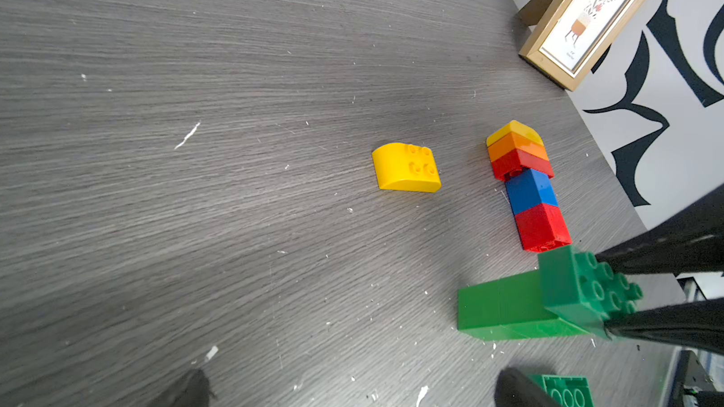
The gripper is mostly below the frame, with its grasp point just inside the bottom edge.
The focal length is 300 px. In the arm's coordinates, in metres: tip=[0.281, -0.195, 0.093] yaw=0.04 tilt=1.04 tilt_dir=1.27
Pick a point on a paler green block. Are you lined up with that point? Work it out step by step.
Paler green block: pixel (500, 308)
Spot straight below the gripper: (275, 387)
Error right in the image ≈ 0.137 m
Error up in the image ≈ 0.043 m
Image right, in the arm's axes = (cos(yaw), sin(yaw)) = (cos(0.04), sin(0.04)) = (0.999, 0.040)
Image up, in the arm's axes = (-sin(yaw), cos(yaw)) = (-0.040, 0.999)
Move = error right × image right + error up × image up = 0.137 × (0.999, 0.040) + 0.043 × (-0.040, 0.999) = (0.135, 0.048) m
Goal = tip + move = (0.281, -0.195) + (0.135, 0.048) = (0.416, -0.147) m
Length of the move = √(0.135² + 0.048²) = 0.143 m
Lined up (within 0.02 m)? 0.143 ≥ 0.02, so no
